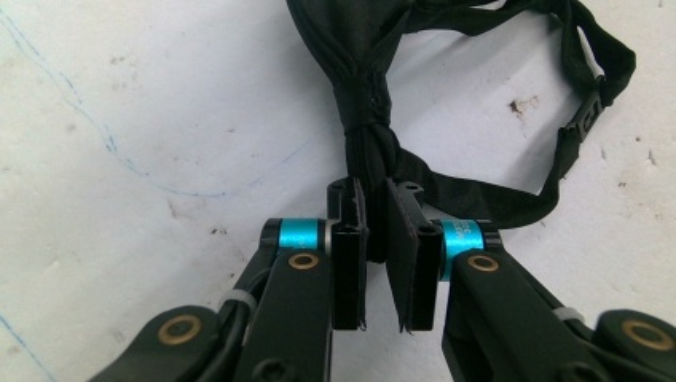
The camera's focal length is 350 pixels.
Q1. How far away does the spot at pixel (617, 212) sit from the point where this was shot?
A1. Approx. 12.9 cm

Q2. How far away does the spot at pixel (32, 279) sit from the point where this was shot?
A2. Approx. 10.4 cm

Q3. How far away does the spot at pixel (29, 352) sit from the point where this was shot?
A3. Approx. 10.1 cm

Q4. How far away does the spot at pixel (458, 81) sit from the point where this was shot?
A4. Approx. 12.9 cm

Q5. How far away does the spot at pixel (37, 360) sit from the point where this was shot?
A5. Approx. 10.1 cm

